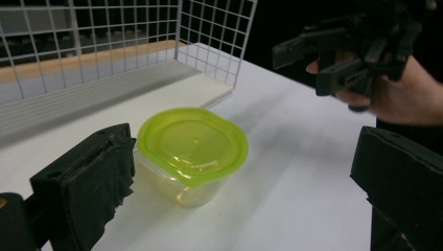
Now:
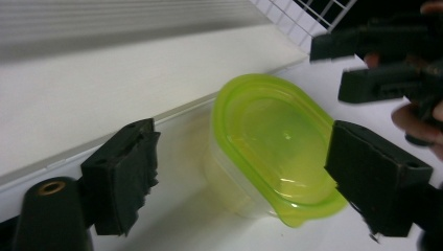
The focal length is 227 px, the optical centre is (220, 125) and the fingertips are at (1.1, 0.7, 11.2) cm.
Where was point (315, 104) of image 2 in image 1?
[217, 115]
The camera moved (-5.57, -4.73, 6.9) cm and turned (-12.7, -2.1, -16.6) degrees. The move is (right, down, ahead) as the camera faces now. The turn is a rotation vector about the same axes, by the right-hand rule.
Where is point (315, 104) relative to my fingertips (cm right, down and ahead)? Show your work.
In image 1: (217, 115)
Lens distortion: small
Without the rotation = (217, 115) rotated by (12.7, 2.1, 16.6) degrees = (236, 65)
Shift in x = 236 - 315 = -79 px
Pixels from centre = 236 - 220 = 16 px
Depth = (focal length * move right - pixels from centre * move ahead) / shift = (227 * (-5.57) - 16 * 6.9) / (-79) = (-1264.39 - 110.4) / (-79) = -1374.79 / (-79) = 17.4 cm
Right of the camera = (x - centre x) * depth / focal length = (315 - 220) * 17.4 / 227 = 7.3 cm
Down from the camera = (y - centre y) * depth / focal length = (104 - 125) * 17.4 / 227 = -1.6 cm
Offset = (right, down, depth) - fingertips = (7.3, -1.6, 17.4) - (1.1, 0.7, 11.2) = (6.2, -2.3, 6.2) cm
Would the fingertips close on that exact spot? no
